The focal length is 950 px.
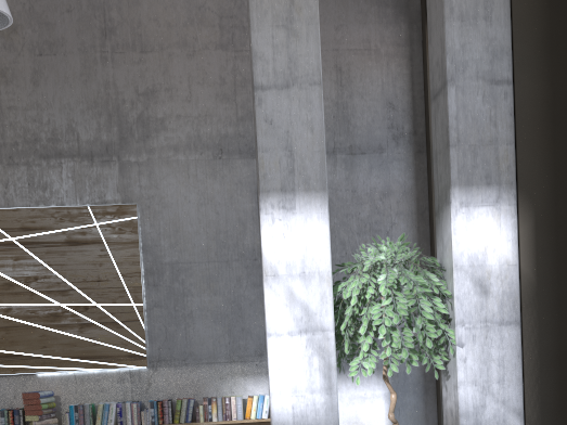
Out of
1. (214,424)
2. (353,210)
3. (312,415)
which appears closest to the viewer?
(312,415)

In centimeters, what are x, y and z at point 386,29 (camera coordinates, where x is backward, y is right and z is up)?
(-940, 98, 168)

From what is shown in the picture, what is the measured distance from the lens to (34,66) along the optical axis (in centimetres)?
923

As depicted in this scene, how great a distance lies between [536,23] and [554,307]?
5.56ft

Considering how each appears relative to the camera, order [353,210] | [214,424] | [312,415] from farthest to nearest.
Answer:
1. [353,210]
2. [214,424]
3. [312,415]

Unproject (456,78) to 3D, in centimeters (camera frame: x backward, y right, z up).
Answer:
(-587, 104, 78)

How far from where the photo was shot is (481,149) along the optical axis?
19.1ft

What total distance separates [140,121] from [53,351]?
7.43 ft

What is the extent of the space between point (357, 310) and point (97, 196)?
3943 mm

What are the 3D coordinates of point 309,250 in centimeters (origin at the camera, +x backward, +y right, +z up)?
(-572, 15, -23)

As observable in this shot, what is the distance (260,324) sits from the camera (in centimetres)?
904

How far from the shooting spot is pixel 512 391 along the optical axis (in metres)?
5.66

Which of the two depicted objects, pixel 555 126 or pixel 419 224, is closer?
pixel 555 126

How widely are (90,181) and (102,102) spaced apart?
2.38 feet

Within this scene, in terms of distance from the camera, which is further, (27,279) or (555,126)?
(27,279)

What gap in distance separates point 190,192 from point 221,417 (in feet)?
6.97

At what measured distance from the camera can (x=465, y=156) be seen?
229 inches

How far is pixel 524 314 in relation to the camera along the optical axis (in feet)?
18.8

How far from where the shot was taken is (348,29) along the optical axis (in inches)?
370

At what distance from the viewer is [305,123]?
19.0 feet

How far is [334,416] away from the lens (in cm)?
561

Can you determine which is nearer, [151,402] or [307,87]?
[307,87]

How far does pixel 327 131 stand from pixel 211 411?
285 cm
